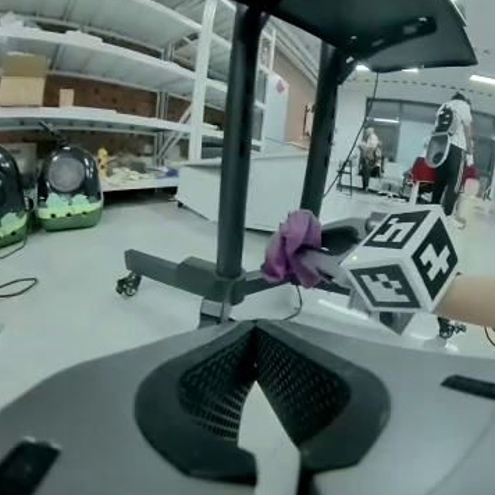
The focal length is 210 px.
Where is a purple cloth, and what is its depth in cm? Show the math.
Location: (296, 237)
Edges: (267, 248), (319, 248)
Size in the image = 319 − 267 = 52 px
Physical size ≈ 7.2 cm
Distance from the camera = focal length × physical size / size in the image = 210 × 7.2 / 52 = 29.1 cm
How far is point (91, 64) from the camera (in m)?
1.092
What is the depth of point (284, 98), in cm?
263.5
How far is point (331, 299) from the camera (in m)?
0.569
